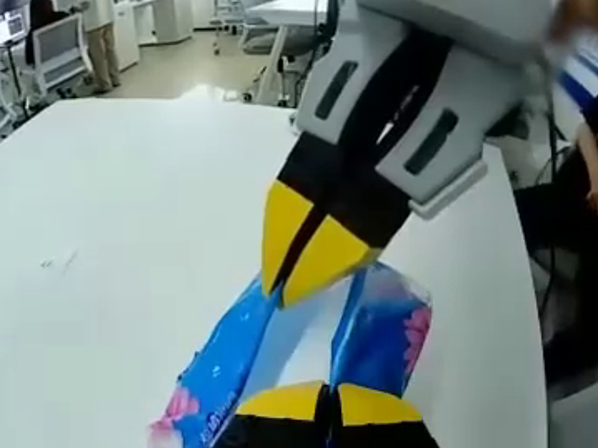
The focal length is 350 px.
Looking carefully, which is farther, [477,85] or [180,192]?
[180,192]

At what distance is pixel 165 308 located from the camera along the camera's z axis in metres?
0.341

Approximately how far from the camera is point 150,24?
359.0 centimetres

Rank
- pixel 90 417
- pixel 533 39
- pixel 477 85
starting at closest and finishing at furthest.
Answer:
pixel 533 39, pixel 477 85, pixel 90 417

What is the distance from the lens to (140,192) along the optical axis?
485mm

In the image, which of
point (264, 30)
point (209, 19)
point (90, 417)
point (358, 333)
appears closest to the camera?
point (358, 333)

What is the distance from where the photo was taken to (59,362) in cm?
28.6

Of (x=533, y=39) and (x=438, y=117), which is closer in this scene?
(x=533, y=39)

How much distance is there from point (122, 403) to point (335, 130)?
0.300 meters

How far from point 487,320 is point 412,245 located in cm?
12.7

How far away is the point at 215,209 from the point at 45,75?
2.475 m

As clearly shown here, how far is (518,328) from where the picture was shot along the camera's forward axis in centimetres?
30.7

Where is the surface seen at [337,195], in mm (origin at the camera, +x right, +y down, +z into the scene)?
(14, -10, 125)

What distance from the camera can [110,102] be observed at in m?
0.765

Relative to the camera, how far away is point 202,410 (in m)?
0.118

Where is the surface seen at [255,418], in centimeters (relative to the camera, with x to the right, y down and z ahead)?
(-1.2, 5.1, 8.2)

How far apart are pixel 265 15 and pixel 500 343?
201.5 cm

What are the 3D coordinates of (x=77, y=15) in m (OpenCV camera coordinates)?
(-1.691, -1.514, 1.880)

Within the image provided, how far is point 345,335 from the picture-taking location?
0.129 metres

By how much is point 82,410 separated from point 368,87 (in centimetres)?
35.0

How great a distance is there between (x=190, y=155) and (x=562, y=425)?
2.030 feet

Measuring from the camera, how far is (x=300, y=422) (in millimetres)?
83

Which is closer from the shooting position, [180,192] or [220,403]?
[220,403]
